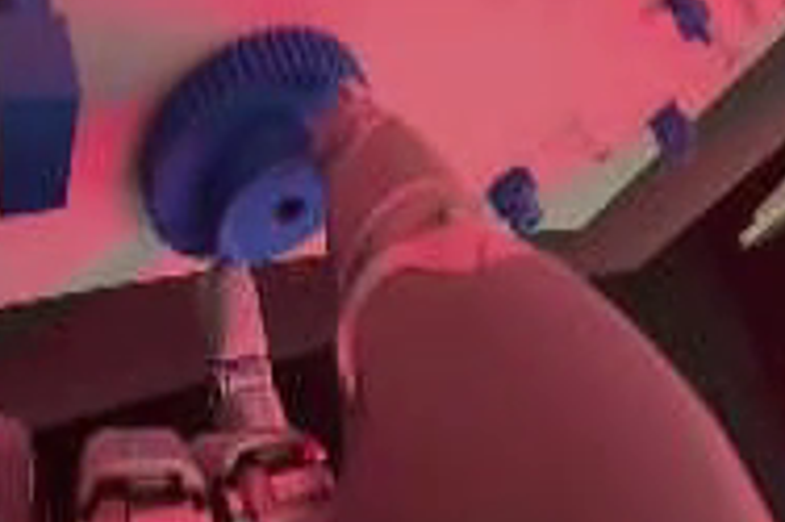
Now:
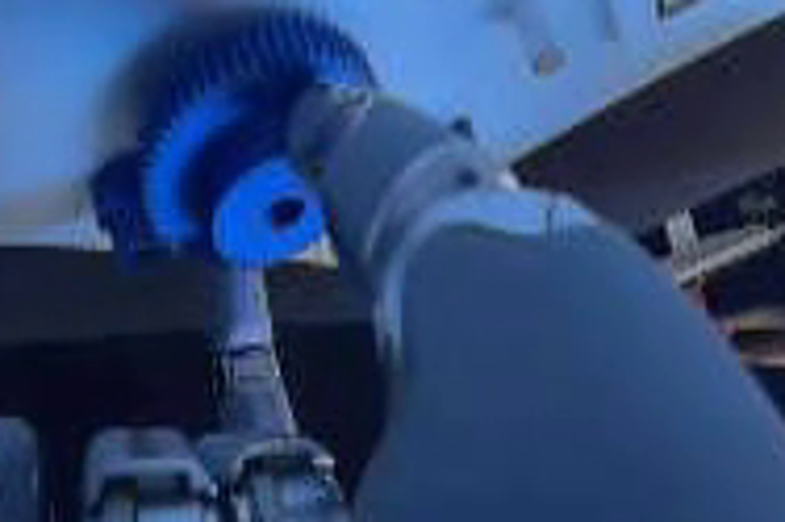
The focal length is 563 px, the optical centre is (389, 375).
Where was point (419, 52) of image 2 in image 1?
[659, 70]
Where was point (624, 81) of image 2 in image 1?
[762, 45]
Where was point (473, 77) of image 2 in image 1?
[682, 75]
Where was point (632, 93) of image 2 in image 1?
[767, 50]
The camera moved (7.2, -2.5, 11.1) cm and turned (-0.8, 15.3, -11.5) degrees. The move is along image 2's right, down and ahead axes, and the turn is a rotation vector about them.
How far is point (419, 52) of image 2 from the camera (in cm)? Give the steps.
Match in image 1: (659, 70)
Lens distortion: too large to triangulate
Depth by eye ≈ 14.4 cm
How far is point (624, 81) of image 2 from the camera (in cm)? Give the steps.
Match in image 1: (762, 45)
Lens distortion: too large to triangulate
Depth by eye ≈ 20.0 cm
